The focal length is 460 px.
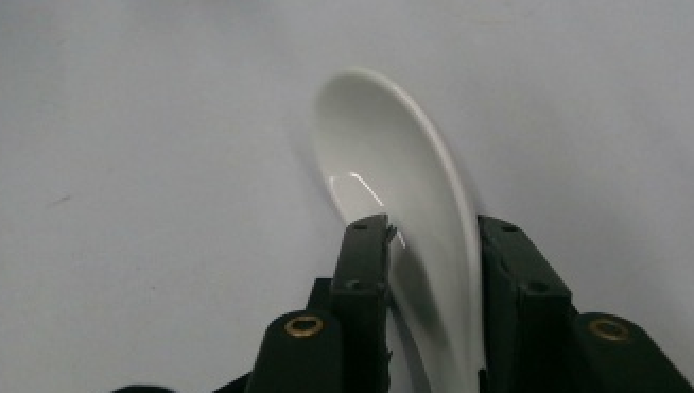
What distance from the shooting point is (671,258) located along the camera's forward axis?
10.5 centimetres

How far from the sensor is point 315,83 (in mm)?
136

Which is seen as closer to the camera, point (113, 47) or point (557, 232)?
point (557, 232)

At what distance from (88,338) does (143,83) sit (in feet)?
0.238

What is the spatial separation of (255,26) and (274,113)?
3.3cm

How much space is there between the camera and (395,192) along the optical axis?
0.335 feet

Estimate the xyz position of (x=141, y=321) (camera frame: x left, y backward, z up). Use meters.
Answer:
(0.048, -0.112, -0.030)

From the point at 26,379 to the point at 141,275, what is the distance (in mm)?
33

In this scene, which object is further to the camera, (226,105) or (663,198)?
(226,105)

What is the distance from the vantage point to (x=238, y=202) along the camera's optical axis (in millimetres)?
122

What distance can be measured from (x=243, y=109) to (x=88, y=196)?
47 millimetres

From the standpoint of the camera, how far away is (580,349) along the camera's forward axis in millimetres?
57

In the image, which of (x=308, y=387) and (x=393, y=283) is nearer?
(x=308, y=387)

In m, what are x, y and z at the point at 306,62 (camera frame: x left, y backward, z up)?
(0.011, -0.139, 0.039)

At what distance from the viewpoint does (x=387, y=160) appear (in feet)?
0.343

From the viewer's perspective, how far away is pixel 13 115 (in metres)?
0.140

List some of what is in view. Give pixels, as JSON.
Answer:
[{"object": "white ceramic spoon", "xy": [402, 164]}]

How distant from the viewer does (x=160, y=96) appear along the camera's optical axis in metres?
0.139
